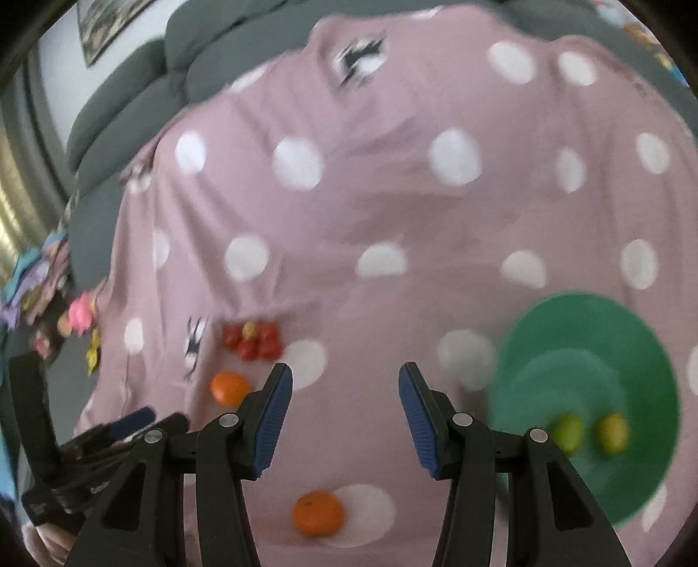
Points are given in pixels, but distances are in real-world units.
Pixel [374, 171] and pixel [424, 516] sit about 359 millimeters from each other.
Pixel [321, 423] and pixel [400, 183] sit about 291 millimeters from each other.
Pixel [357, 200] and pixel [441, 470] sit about 323 millimeters from each other.
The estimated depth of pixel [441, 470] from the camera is 61 millimeters.
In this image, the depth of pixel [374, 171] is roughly 305 millimeters.
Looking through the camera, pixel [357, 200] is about 332 millimeters away.
